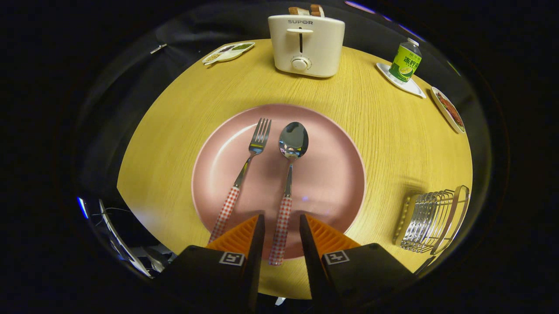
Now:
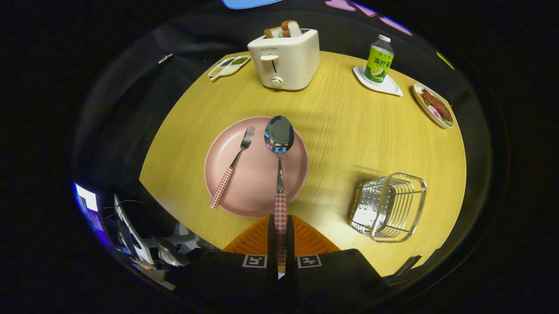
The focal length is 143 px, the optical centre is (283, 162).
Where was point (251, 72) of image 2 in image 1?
[257, 57]
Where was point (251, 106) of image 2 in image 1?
[262, 93]
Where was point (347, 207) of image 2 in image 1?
[394, 225]
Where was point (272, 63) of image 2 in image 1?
[300, 39]
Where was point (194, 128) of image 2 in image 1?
[181, 122]
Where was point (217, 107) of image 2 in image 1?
[213, 95]
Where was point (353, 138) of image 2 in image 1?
[398, 142]
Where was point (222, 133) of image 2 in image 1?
[223, 126]
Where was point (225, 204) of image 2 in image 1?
hidden
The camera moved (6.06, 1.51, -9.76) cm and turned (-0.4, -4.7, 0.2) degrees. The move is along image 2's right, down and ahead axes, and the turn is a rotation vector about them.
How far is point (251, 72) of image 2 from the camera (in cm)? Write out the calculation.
Same point in image 1: (257, 57)
Lens distortion: too large to triangulate
Depth by eye ≈ 39.2 cm
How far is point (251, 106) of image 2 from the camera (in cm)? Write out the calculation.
Same point in image 1: (262, 93)
Lens distortion: too large to triangulate
Depth by eye ≈ 33.0 cm
